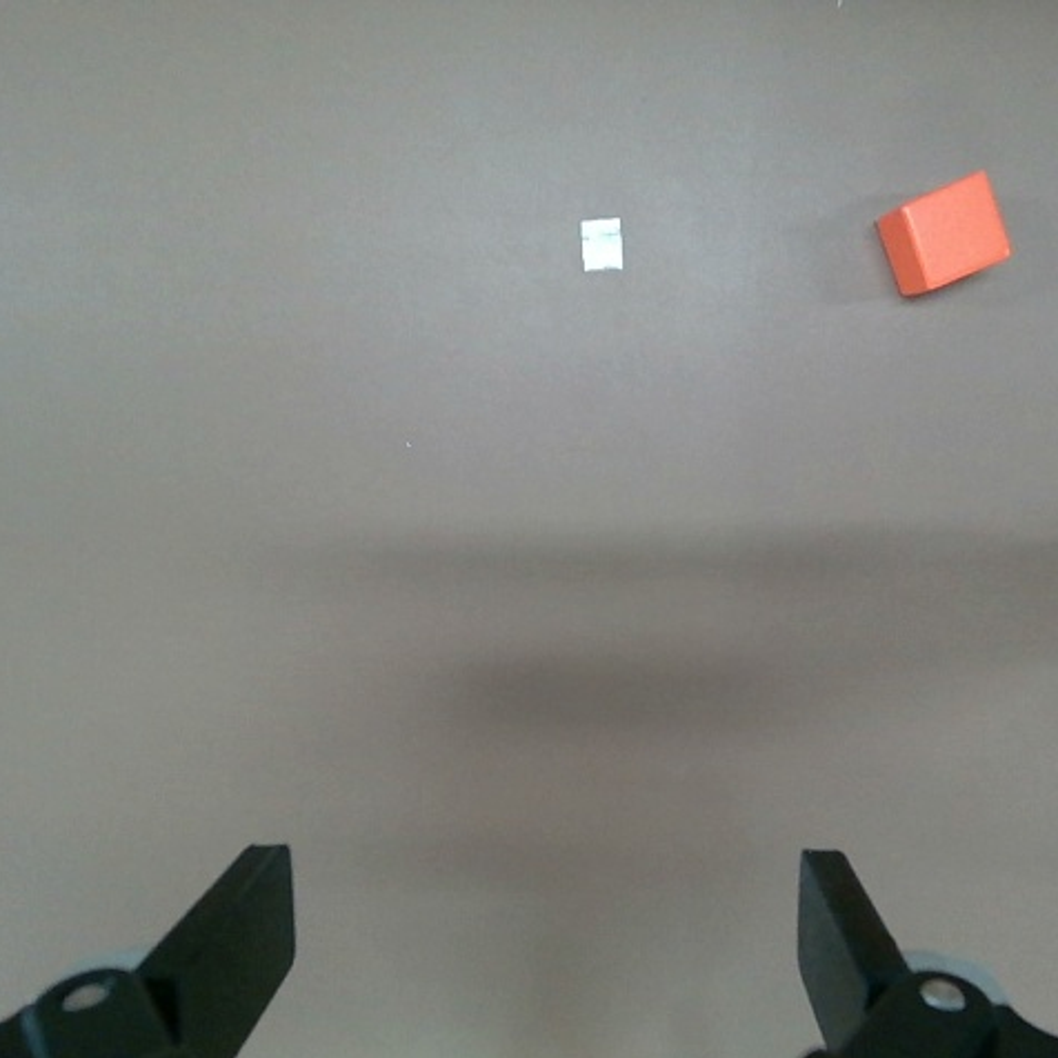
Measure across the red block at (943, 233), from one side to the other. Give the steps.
Actual size ≈ 4.9 cm
Opposite edges: (927, 195), (961, 277)
Size in pixels = √((961 − 927)² + (277 − 195)²) = 89 px
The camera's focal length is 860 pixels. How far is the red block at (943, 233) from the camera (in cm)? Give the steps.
Distance from the camera = focal length × actual size / size in pixels = 860 × 4.9 / 89 = 47.3 cm
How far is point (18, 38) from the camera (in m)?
0.49
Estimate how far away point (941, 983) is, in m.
0.10
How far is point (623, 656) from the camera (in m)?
0.57
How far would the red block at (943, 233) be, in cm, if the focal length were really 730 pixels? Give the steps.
Distance from the camera = focal length × actual size / size in pixels = 730 × 4.9 / 89 = 40.2 cm
